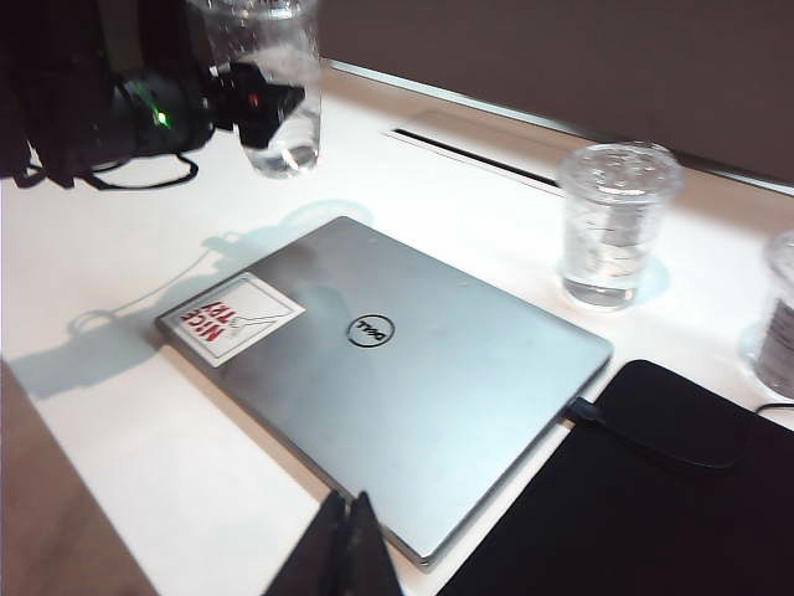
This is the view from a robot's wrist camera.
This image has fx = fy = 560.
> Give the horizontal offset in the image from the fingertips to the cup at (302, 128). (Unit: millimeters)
left 87 mm
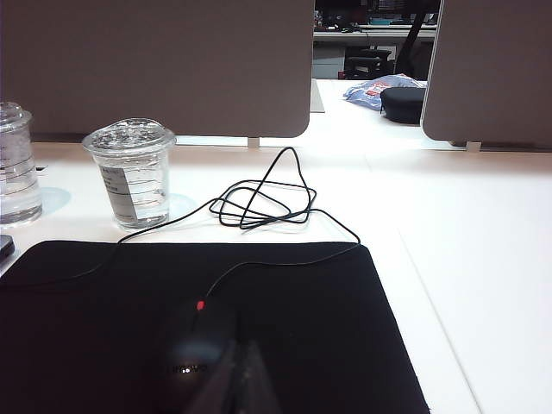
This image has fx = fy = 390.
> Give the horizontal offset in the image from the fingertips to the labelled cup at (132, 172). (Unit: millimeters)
left 156 mm
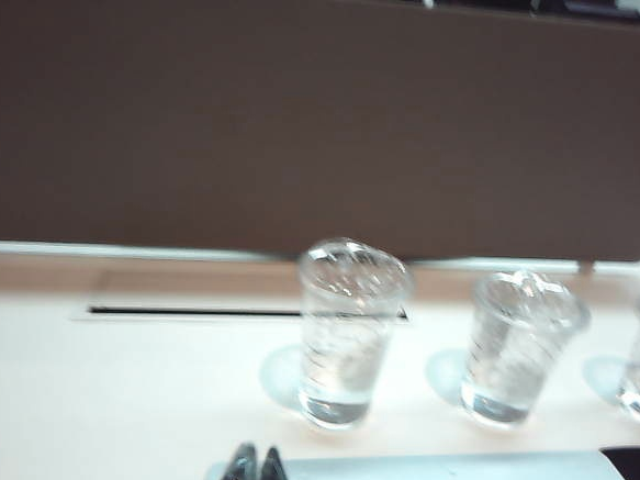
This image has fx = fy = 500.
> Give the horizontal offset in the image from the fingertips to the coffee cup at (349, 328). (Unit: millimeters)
right 38 mm
